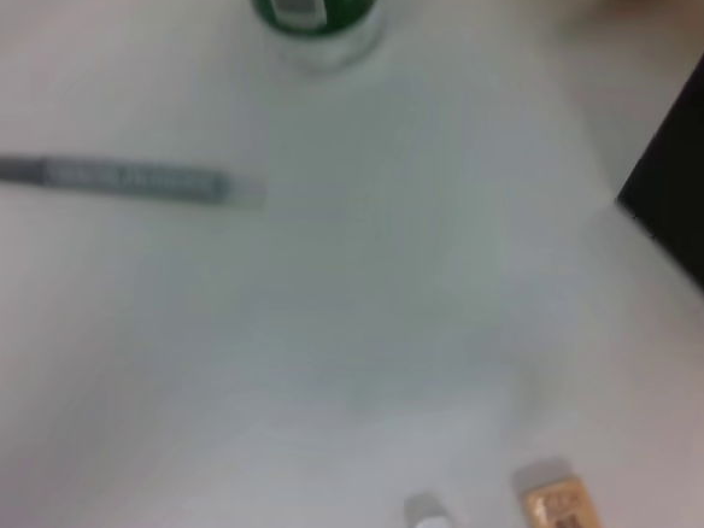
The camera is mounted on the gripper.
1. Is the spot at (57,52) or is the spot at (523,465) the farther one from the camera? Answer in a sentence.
The spot at (57,52), it's more distant.
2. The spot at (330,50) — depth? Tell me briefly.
About 31.5 centimetres from the camera.
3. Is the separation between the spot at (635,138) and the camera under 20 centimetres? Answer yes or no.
No
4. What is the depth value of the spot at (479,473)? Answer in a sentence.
It's roughly 27.6 centimetres from the lens.
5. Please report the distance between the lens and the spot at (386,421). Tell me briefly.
Around 28.5 centimetres.
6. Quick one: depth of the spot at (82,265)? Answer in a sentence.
The camera is 31.9 centimetres from the spot at (82,265).
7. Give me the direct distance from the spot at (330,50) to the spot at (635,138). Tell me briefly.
roughly 13.5 centimetres
